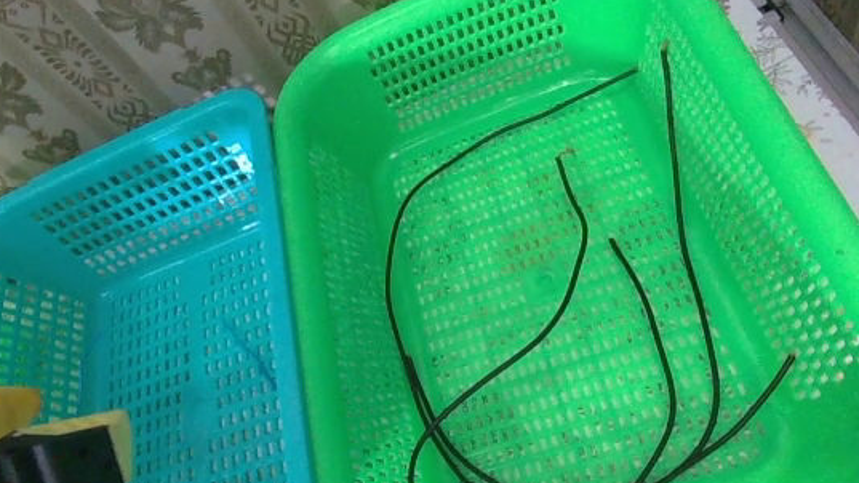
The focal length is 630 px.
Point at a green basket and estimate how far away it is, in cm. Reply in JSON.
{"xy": [472, 55], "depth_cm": 44.1}
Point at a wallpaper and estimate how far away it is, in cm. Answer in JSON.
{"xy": [47, 42], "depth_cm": 41.8}
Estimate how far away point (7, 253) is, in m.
0.48
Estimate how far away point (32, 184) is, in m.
0.47
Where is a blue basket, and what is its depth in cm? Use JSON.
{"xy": [120, 283], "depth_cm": 53.1}
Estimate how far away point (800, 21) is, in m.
0.46
